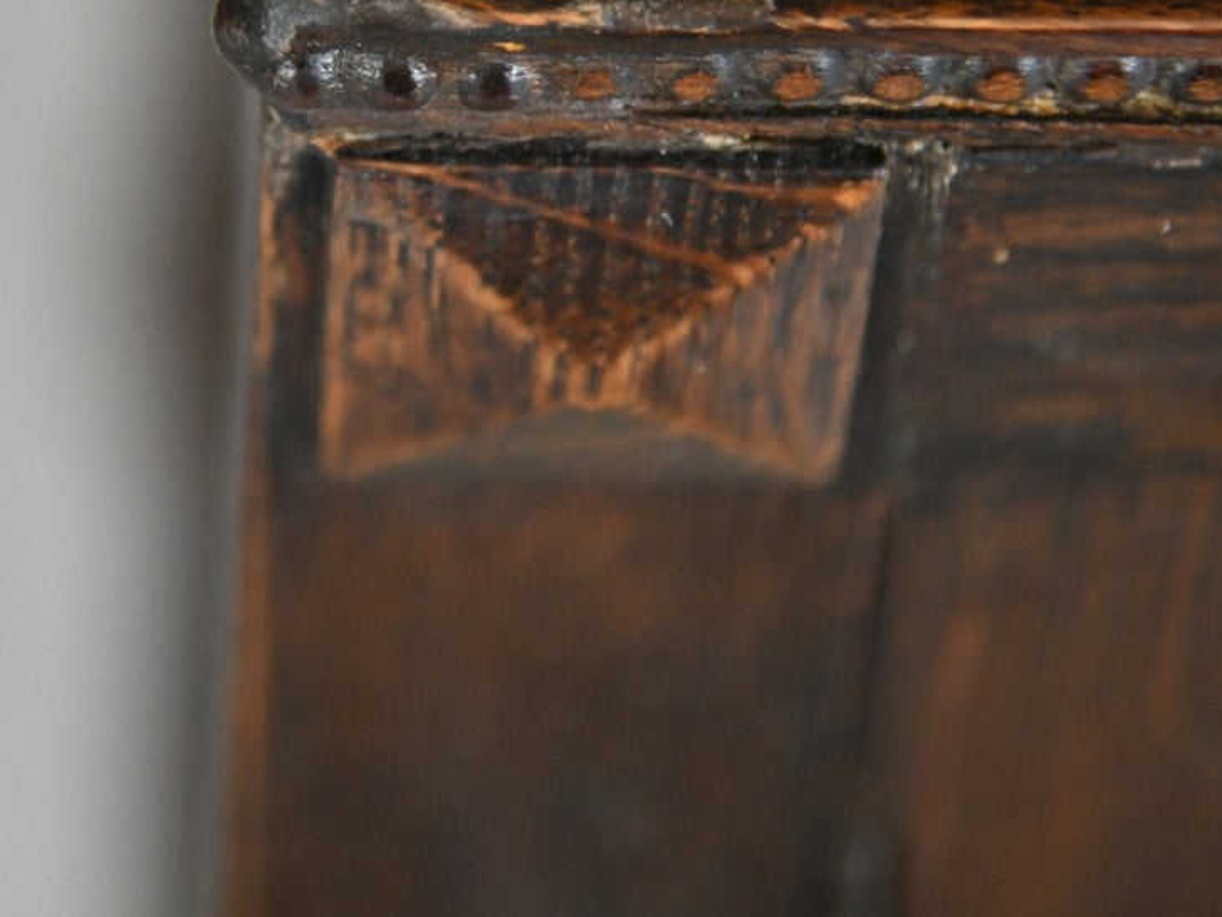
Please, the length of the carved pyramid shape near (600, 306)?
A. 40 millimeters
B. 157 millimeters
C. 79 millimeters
A
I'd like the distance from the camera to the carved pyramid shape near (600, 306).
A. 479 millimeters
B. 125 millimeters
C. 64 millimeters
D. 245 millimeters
D
